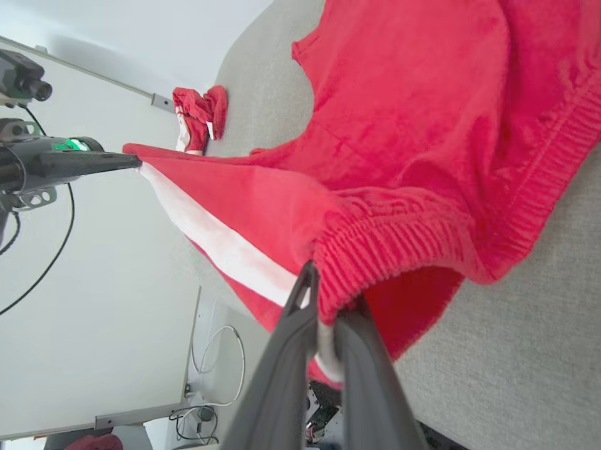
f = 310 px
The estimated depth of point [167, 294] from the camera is 107 centimetres.
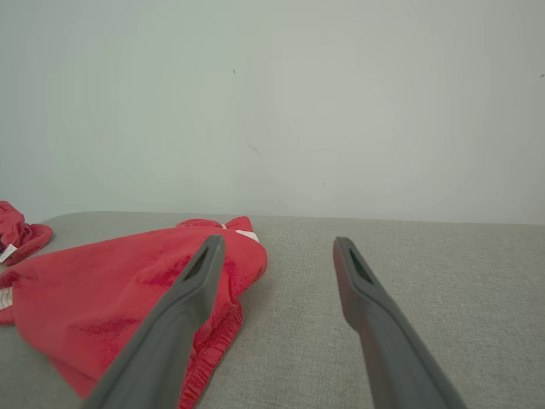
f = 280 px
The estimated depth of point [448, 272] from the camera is 28 centimetres.
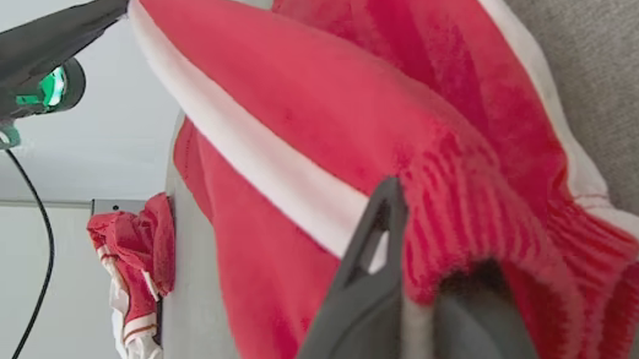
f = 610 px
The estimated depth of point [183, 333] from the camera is 52 centimetres.
